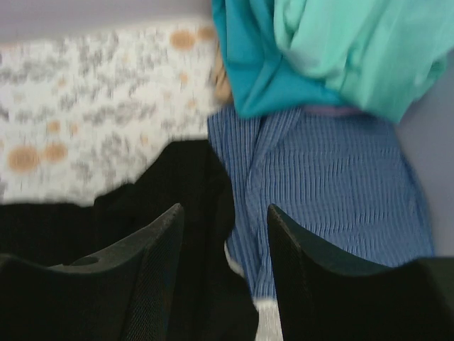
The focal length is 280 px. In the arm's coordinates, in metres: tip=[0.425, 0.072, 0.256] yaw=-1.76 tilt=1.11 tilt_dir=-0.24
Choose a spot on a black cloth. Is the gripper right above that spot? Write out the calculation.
Black cloth: at (213, 308)
Going straight down, the gripper lands at: (207, 228)
Error right in the image ≈ 0.011 m
Error up in the image ≈ -0.101 m
Image right, in the arm's axes = (cos(yaw), sin(yaw)) = (cos(-1.76), sin(-1.76)) = (-0.188, -0.982)
Image up, in the arm's axes = (-sin(yaw), cos(yaw)) = (0.982, -0.188)
Move = error right * image right + error up * image up = 0.011 * (-0.188, -0.982) + (-0.101) * (0.982, -0.188) = (-0.101, 0.008) m
Goal = tip + move = (0.425, 0.072) + (-0.101, 0.008) = (0.324, 0.080) m
Distance to move = sqrt((-0.101)^2 + 0.008^2) = 0.101 m
Lined up (within 0.02 m)? 0.101 >= 0.02, so no
